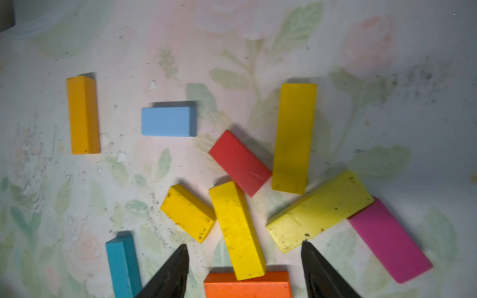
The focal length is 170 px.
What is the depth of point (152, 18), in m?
0.196
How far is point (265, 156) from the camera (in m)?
0.169
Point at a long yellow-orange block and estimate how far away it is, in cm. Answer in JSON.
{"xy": [80, 85], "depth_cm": 20.8}
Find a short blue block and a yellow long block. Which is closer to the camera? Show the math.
Short blue block: at (120, 247), depth ≈ 20.5 cm
Yellow long block: at (341, 197), depth ≈ 14.1 cm
Comparison: 14.1 < 20.5
Answer: yellow long block
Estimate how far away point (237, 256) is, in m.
0.167
